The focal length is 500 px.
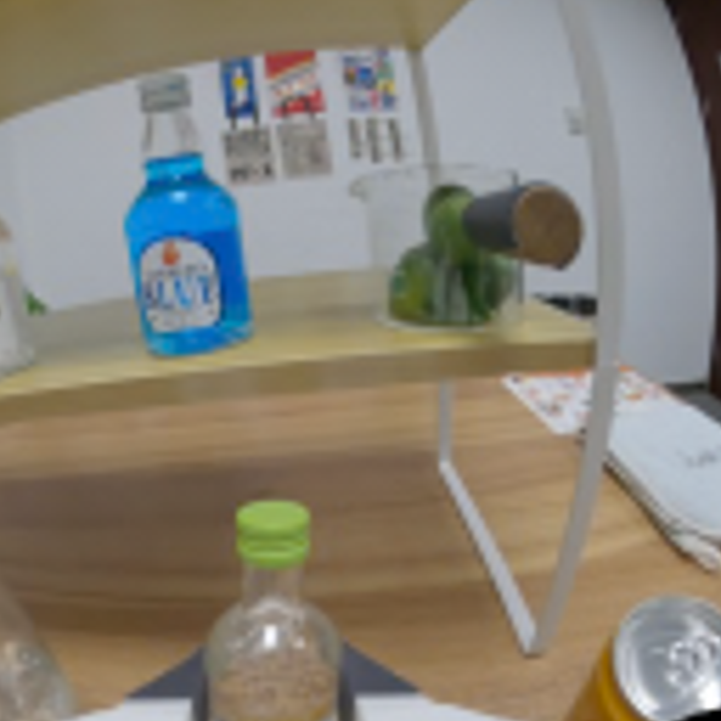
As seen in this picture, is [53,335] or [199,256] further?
[53,335]

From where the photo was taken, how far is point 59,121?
1.599 m

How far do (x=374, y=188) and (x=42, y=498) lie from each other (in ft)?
1.243

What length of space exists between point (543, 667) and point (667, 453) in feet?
0.778

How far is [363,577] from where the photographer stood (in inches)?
10.64

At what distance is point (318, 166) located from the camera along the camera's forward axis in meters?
1.835

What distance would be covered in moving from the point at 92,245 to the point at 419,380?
2.024 metres

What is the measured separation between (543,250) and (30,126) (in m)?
2.259

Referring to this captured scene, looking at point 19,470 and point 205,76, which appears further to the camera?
point 205,76

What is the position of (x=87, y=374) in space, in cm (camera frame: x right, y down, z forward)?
(-9.0, 0.3, 14.7)

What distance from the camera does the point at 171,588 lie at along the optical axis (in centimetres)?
25.7

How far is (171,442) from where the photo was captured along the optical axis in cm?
45.2

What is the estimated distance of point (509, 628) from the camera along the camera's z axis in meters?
0.224

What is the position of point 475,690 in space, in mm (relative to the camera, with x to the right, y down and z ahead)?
(62, 148, 187)

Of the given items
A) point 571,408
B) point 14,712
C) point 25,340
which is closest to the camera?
point 14,712

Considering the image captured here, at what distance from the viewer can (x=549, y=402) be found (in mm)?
504

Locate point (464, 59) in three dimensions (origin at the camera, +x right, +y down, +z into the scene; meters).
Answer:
(0.514, -1.293, 1.785)

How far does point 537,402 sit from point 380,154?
5.265 feet

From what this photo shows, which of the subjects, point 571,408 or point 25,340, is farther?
point 571,408

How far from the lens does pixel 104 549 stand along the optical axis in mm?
289

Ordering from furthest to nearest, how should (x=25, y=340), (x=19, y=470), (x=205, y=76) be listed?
(x=205, y=76) > (x=19, y=470) > (x=25, y=340)

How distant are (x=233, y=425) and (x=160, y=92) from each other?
1.262ft

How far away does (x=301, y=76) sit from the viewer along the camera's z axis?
67.79 inches
